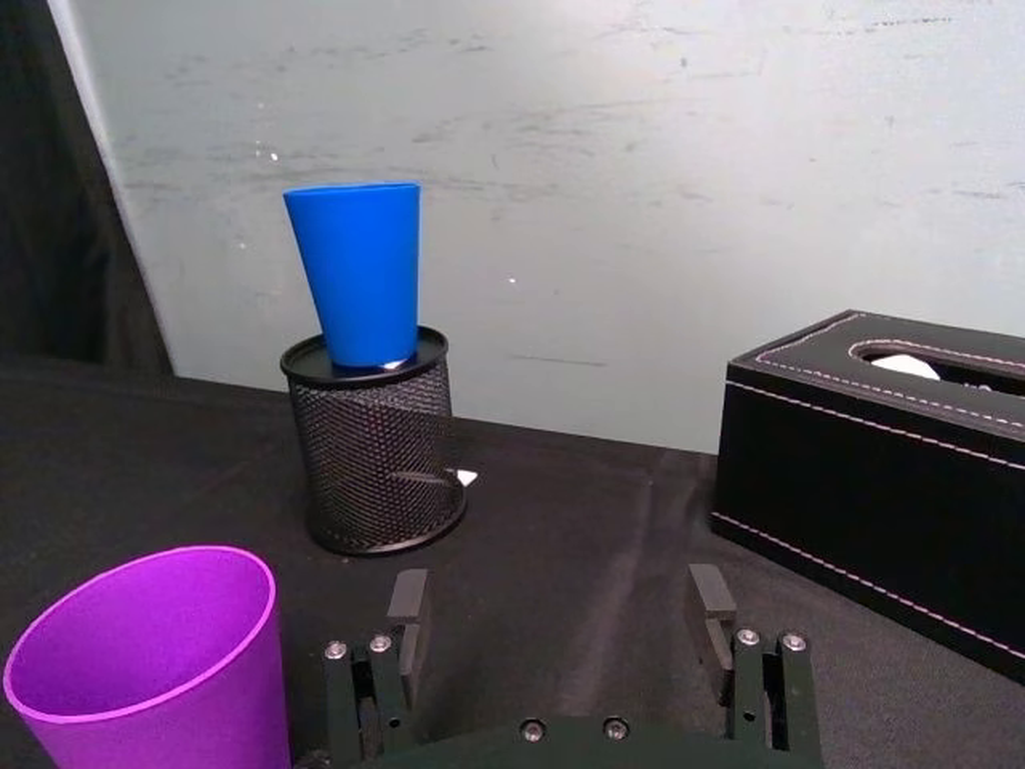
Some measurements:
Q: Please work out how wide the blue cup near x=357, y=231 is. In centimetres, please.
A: 5.1 cm
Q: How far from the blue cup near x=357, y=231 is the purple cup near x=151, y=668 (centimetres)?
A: 18.1 cm
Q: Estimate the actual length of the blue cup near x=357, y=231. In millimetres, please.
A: 85 mm
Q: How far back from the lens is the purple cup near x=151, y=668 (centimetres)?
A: 19.0 cm
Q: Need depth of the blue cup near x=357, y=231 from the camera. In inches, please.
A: 10.8 in
